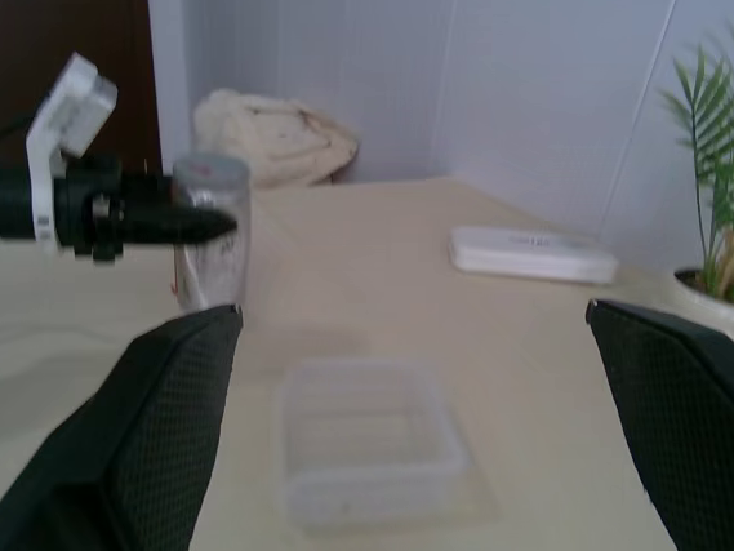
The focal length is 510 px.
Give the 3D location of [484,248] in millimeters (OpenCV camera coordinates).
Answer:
(138, -32, 596)

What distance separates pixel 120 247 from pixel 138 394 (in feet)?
0.959

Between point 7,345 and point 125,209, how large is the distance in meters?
0.167

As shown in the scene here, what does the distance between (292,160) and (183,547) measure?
114.0 centimetres

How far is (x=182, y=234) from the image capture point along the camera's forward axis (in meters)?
0.328

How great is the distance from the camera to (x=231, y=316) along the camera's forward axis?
9.8 cm

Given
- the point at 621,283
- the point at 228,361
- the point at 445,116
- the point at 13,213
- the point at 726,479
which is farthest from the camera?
the point at 445,116

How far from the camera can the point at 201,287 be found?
0.386 meters

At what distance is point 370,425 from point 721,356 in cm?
29.9

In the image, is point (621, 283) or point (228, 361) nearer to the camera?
point (228, 361)

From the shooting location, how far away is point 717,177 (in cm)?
41.0

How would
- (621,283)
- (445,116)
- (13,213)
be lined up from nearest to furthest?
(13,213), (621,283), (445,116)

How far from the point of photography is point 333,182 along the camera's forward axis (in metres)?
1.282

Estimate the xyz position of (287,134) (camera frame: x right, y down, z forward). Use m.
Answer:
(-0.186, -0.328, 1.194)

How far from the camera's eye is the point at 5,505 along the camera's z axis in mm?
55

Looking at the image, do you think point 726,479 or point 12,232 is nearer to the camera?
point 726,479

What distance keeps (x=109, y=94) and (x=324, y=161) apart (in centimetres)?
88.6

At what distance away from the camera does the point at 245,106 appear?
1.230 m

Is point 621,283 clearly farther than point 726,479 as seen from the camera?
Yes

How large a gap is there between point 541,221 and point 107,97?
63.7 centimetres

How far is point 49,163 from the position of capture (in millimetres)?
299

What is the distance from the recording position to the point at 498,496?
12.14 inches

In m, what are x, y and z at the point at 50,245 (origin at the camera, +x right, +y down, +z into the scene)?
(-0.191, -0.018, 0.310)
